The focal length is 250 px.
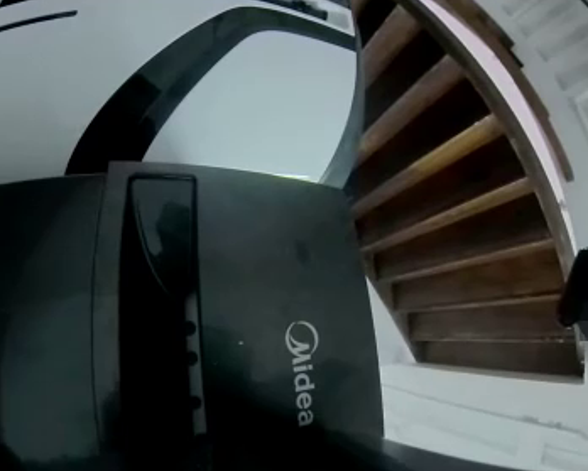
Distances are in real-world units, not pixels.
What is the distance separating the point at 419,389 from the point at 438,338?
1.527 feet

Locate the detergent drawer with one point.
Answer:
[239,353]

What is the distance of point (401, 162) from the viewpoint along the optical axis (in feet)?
4.695

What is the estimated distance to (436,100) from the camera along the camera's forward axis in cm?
118.2

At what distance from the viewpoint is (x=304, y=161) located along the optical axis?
0.448 meters

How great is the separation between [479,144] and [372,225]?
0.898 meters

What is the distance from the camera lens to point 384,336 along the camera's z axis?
6.579 feet

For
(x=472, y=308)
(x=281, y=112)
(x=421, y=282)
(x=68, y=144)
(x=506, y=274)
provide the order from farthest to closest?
(x=421, y=282)
(x=472, y=308)
(x=506, y=274)
(x=281, y=112)
(x=68, y=144)

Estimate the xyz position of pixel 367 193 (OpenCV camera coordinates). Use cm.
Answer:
(47.0, -28.0, 168.2)

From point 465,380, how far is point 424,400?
434 millimetres

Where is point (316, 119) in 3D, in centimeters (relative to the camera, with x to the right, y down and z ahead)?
(3.8, -19.3, 42.9)

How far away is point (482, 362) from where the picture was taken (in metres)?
1.474

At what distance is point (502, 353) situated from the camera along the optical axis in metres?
1.357

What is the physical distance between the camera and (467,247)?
133.9 cm

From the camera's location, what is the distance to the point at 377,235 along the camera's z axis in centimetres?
179.7

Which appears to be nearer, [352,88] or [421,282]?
[352,88]

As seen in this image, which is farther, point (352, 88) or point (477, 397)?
point (477, 397)

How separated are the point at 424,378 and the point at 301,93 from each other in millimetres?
2139
